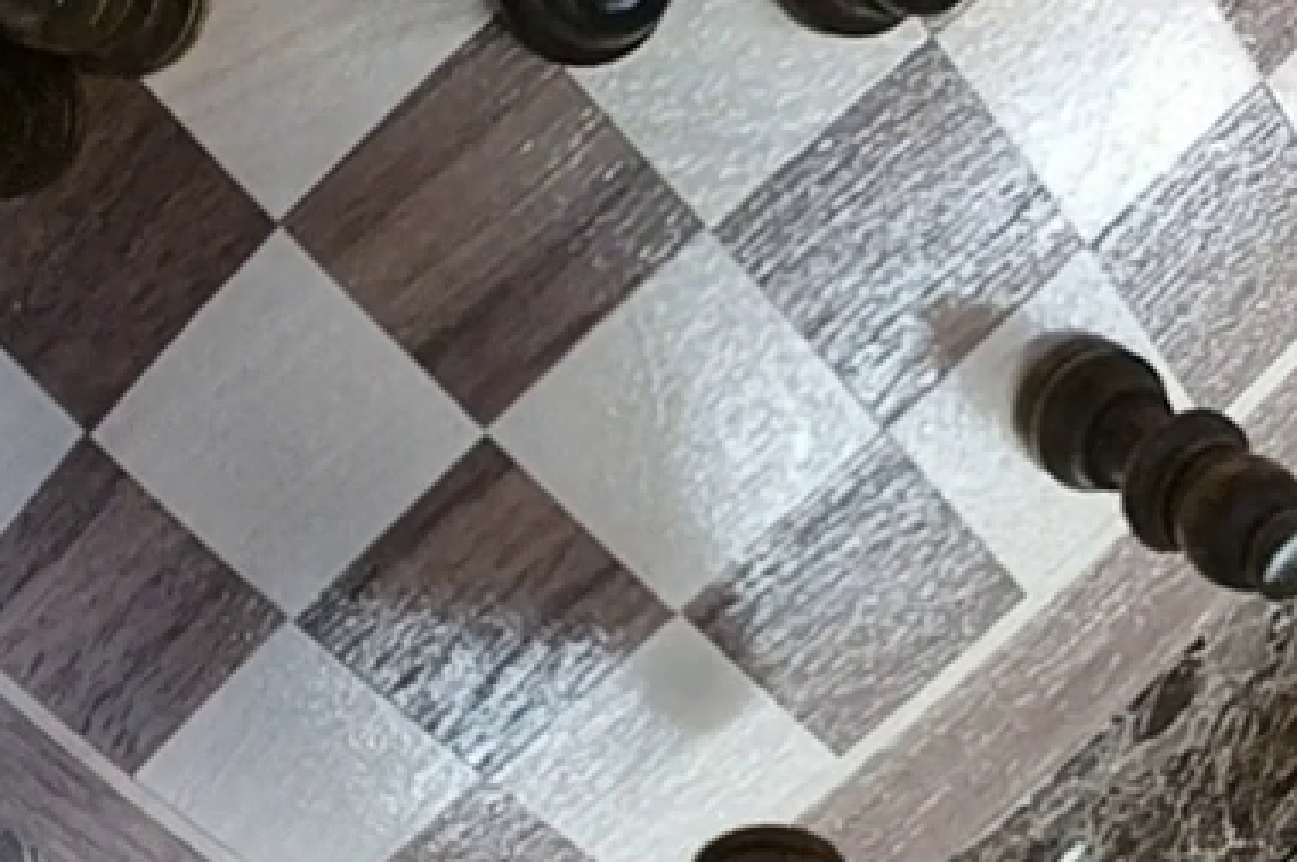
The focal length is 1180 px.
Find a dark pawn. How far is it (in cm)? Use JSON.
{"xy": [1216, 504], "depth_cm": 9.9}
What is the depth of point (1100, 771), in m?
0.182
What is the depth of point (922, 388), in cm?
12.8
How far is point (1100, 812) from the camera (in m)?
0.185
